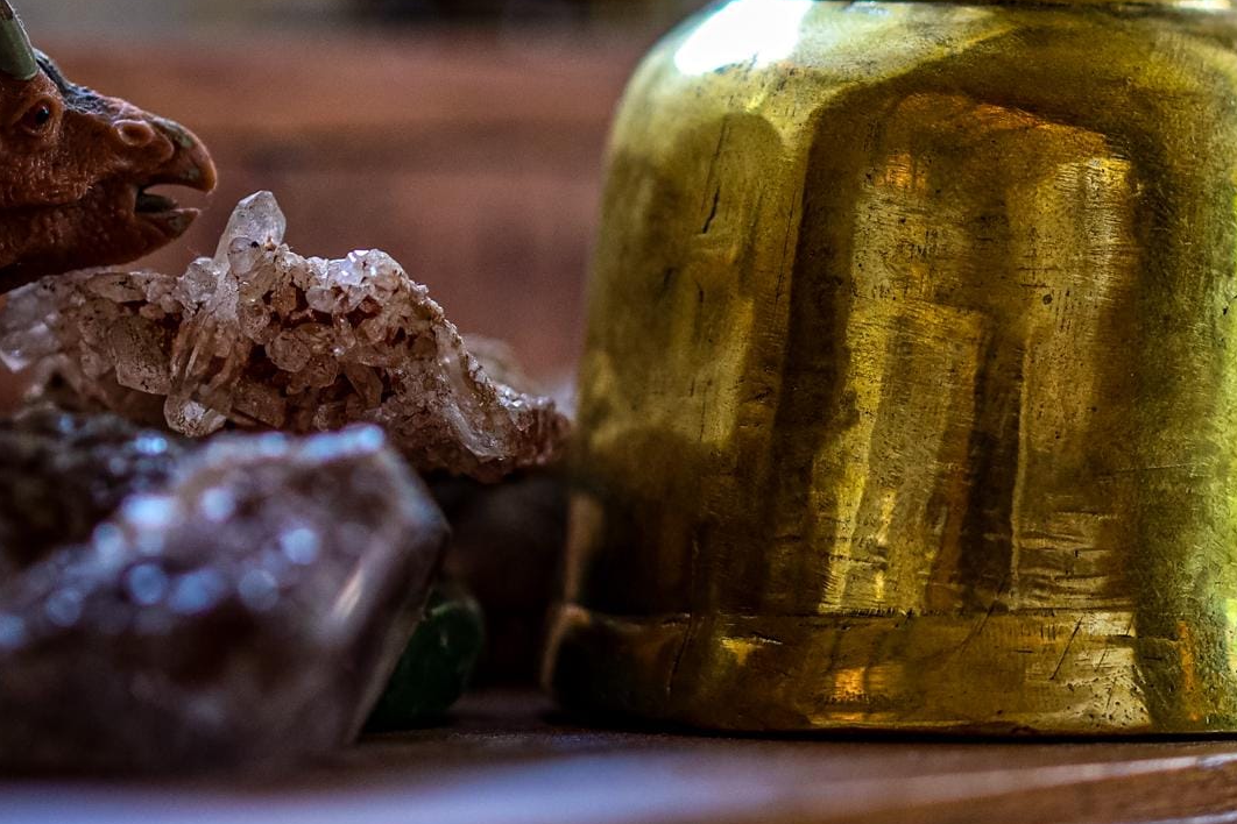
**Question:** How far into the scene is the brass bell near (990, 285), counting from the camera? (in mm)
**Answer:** around 371 millimetres

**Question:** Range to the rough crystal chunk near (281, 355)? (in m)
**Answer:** around 0.376 metres

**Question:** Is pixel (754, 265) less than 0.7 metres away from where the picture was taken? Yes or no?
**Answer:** yes

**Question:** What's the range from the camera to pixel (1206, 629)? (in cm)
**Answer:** around 37.6 centimetres

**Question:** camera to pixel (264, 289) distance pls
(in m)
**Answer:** around 0.377 metres

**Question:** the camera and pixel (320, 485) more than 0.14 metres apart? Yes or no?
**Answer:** yes

